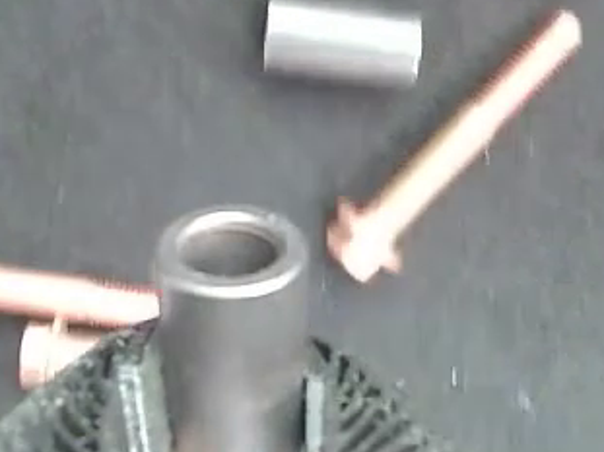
Prompt: Looking at this photo, what's the depth of the slanting bolt at [461, 140], in centimeters? Roughly is fine. Digits only.
Response: 21

Prompt: Looking at this photo, what's the depth of the loose sleeve at [344, 39], in centimeters? Roughly is fine. Digits only.
Response: 20

Prompt: Looking at this photo, what's the depth of the spot at pixel [22, 344], in centimeters? Roughly is fine. Digits only.
Response: 23

Prompt: Looking at this photo, what's the depth of the dark sleeve at [234, 324], in centimeters? Roughly is fine. Digits only.
Response: 11

Prompt: Looking at this photo, what's the depth of the spot at pixel [167, 278], in centimeters? Roughly is fine. Digits only.
Response: 11

